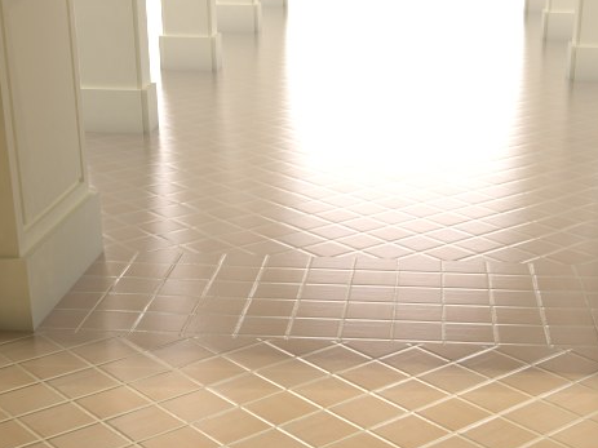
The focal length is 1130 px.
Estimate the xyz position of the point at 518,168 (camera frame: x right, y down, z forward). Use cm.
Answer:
(199, -50, 1023)

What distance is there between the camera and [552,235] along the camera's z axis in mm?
8283

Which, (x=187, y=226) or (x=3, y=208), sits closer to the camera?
(x=3, y=208)

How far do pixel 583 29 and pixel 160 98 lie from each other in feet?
17.9

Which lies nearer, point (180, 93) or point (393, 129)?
point (393, 129)

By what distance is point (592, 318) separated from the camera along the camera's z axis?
263 inches

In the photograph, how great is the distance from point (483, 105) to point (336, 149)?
285cm

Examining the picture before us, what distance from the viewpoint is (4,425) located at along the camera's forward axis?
17.8 ft

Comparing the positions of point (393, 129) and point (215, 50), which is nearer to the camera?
point (393, 129)

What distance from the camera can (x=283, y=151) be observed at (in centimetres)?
1085

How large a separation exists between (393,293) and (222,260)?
1301mm

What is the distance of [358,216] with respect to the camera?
878 cm

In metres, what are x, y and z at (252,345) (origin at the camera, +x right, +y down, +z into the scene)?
(-0.26, 0.68, 6.33)

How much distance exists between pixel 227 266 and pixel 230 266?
0.02m

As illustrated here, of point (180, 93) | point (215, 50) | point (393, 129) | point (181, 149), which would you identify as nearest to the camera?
point (181, 149)

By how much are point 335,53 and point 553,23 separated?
3934 mm

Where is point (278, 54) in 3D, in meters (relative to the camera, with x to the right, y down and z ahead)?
(-0.28, -2.39, 16.61)

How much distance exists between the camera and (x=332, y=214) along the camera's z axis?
881 cm

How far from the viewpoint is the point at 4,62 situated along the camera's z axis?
628cm

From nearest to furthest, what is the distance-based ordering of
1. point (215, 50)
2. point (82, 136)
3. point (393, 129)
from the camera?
point (82, 136) → point (393, 129) → point (215, 50)

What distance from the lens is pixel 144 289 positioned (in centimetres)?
721

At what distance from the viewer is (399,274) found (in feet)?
24.5

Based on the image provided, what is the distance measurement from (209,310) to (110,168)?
3.67m
